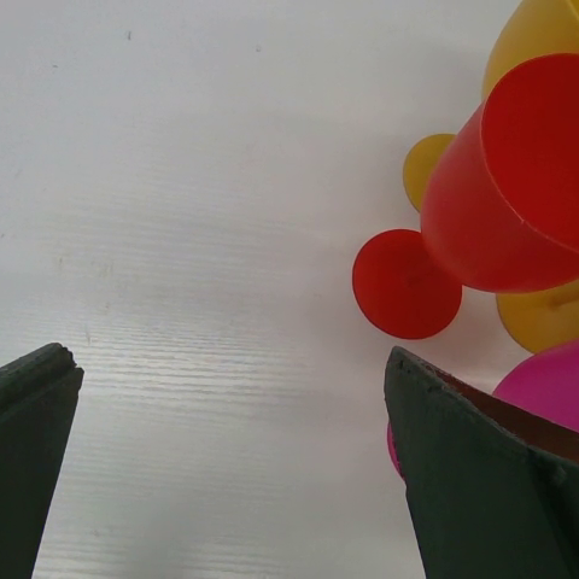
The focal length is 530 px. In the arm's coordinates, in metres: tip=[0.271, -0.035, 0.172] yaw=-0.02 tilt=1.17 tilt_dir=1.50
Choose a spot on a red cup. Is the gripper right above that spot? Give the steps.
Red cup: pixel (562, 192)
Going straight down, the gripper lands at: (203, 401)
Gap right in the picture ≈ 0.144 m
Gap up in the picture ≈ 0.079 m
Picture right, in the arm's axes = (cos(yaw), sin(yaw)) = (cos(-0.02), sin(-0.02)) = (1.000, -0.020)
Picture up, in the arm's axes = (-sin(yaw), cos(yaw)) = (0.020, 1.000)
Move = gap right × picture right + gap up × picture up = 0.144 × (1.000, -0.020) + 0.079 × (0.020, 1.000) = (0.146, 0.076) m
New position = tip + move = (0.271, -0.035) + (0.146, 0.076) = (0.417, 0.041) m
Length of the move = √(0.146² + 0.076²) = 0.165 m
Lined up (within 0.02 m)? 0.165 ≥ 0.02, so no
